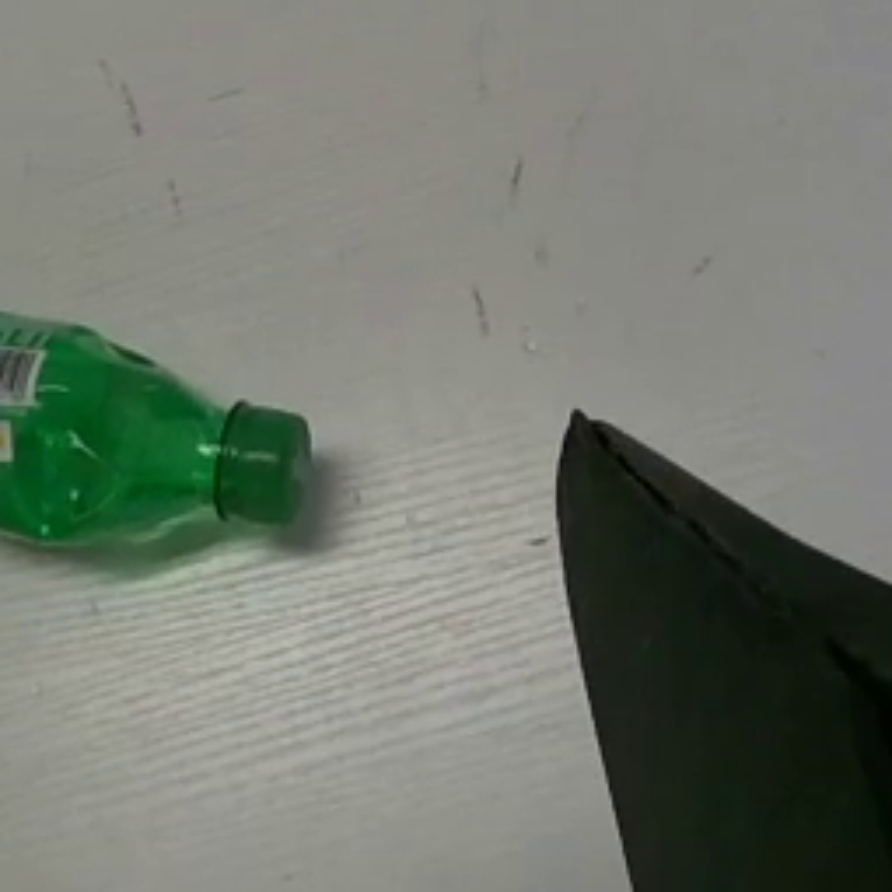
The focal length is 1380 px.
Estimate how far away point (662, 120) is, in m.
0.406
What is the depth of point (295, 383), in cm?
40.5
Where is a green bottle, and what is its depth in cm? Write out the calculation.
Location: (8, 421)
Edge pixels: (6, 528), (42, 321)
Span in the image = √((42 − 6)² + (528 − 321)²) = 210 px
True span ≈ 5.6 cm
Distance from the camera = focal length × true span ÷ span in the image = 1380 × 5.6 ÷ 210 = 36.8 cm
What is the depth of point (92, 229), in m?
0.439
